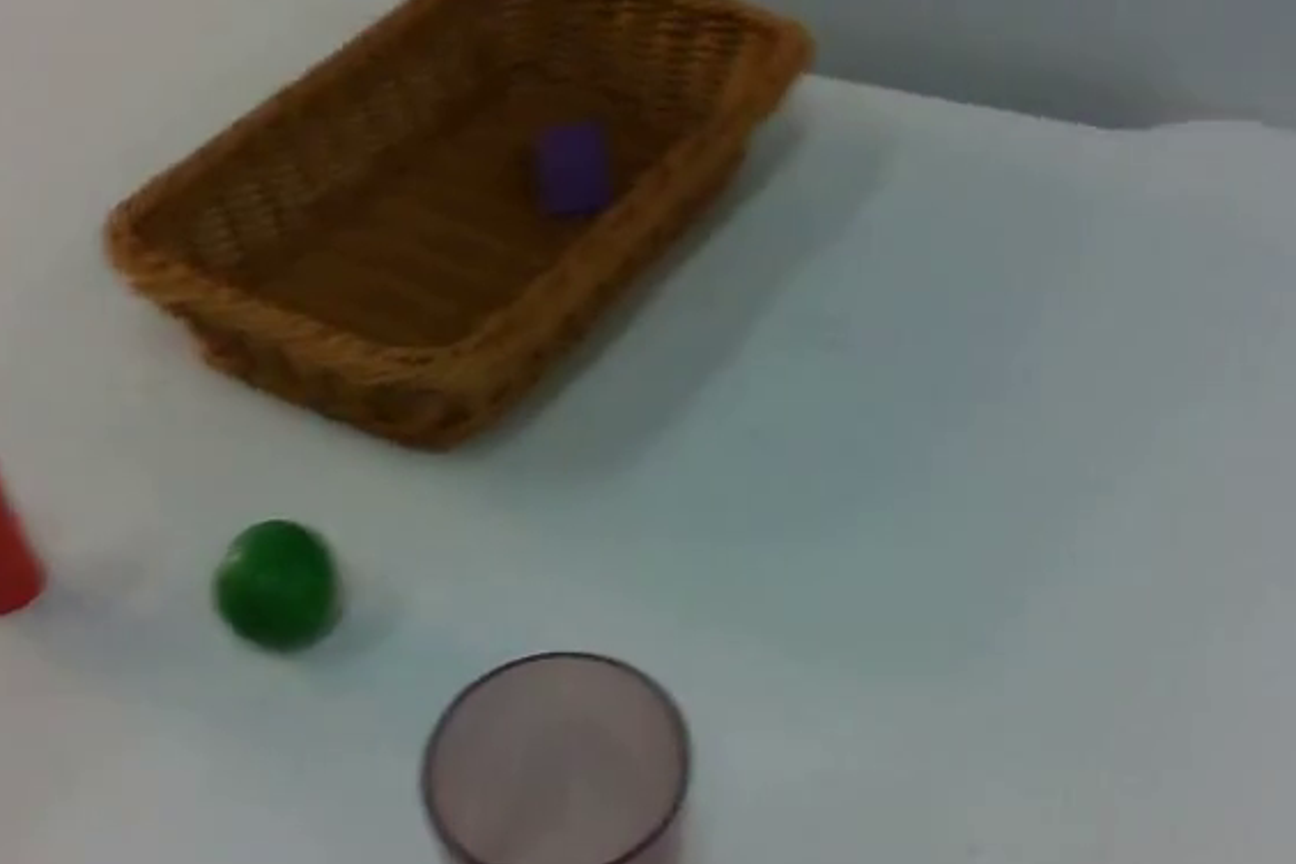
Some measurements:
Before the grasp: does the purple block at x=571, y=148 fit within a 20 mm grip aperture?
no
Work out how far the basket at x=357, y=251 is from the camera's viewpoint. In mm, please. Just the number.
664
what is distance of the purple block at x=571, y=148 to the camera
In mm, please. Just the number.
666
